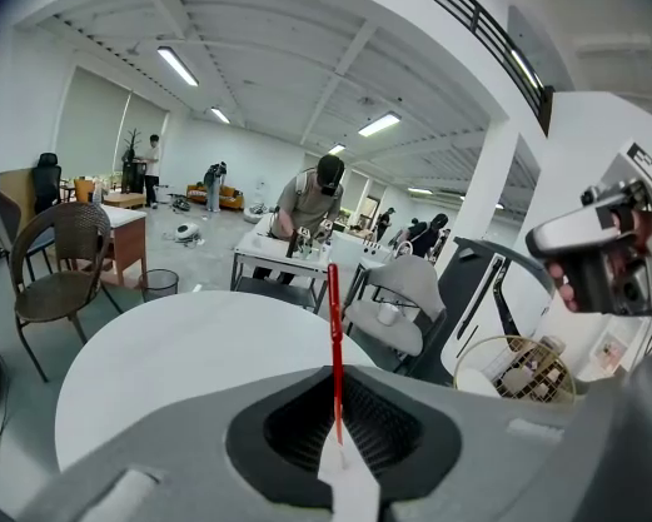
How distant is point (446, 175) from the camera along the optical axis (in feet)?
12.922

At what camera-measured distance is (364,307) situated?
101.9 cm

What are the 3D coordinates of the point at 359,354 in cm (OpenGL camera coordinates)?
(7.0, -19.8, -36.4)

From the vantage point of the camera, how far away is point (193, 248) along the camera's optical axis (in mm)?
2587

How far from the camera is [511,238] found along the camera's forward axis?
3.330 metres

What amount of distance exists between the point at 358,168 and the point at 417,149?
5.279ft

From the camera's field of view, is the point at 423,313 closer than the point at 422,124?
Yes

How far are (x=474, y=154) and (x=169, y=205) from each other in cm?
675.2

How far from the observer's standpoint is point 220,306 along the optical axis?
1.249 feet

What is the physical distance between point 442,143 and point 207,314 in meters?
3.740

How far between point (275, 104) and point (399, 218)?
13.041ft

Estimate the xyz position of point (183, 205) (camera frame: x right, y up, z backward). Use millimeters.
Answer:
(-3618, 1427, -4124)

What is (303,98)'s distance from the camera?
9.536 feet

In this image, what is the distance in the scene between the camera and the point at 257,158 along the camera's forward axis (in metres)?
4.776

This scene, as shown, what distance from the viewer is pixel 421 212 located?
15.332ft

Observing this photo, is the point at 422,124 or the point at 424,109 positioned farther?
the point at 422,124

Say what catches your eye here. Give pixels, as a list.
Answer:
- table (157, 357)
- stick (334, 343)

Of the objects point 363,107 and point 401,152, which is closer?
point 363,107
